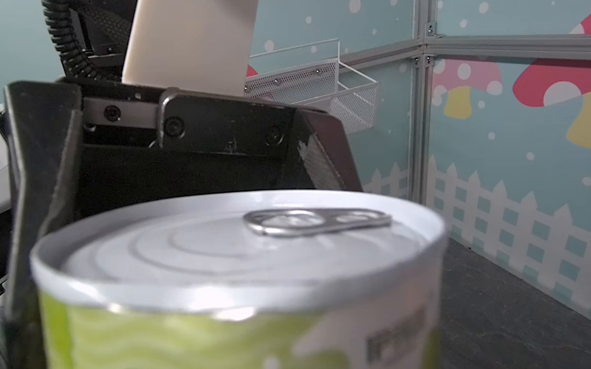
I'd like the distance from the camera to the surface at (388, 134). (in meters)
0.903 m
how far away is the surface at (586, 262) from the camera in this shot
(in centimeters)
68.2 cm
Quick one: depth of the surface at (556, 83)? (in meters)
0.651 m
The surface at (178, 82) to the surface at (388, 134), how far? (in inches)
32.2 in
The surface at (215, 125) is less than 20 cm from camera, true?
yes
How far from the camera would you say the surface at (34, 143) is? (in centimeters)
8.2 cm
